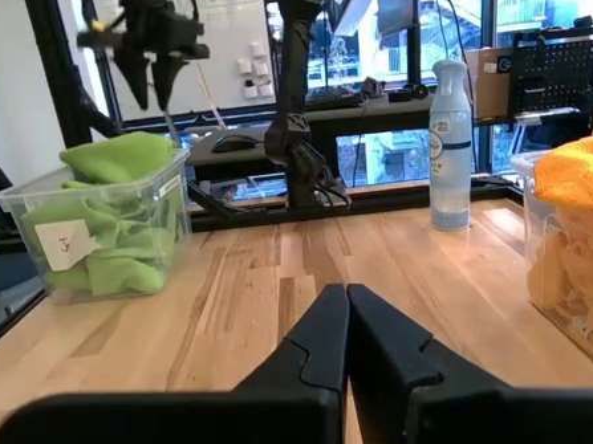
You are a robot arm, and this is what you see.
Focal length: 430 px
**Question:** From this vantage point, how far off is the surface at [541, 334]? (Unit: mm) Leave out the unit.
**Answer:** 383

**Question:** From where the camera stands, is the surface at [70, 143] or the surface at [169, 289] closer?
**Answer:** surface at [169, 289]

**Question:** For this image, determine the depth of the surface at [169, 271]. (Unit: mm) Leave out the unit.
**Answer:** 606

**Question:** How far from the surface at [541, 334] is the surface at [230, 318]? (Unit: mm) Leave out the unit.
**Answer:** 311

